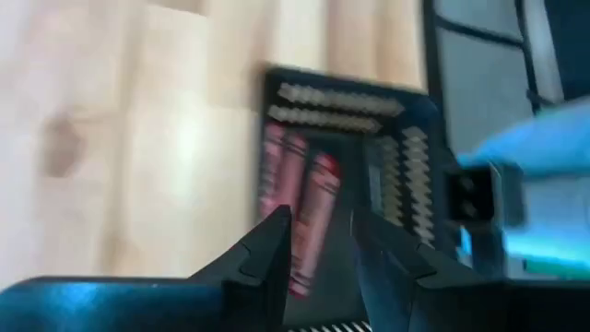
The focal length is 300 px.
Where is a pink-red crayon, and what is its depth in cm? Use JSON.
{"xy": [312, 221], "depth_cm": 19.0}
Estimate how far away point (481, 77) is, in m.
1.51
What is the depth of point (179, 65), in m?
0.19
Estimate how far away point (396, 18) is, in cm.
26.0
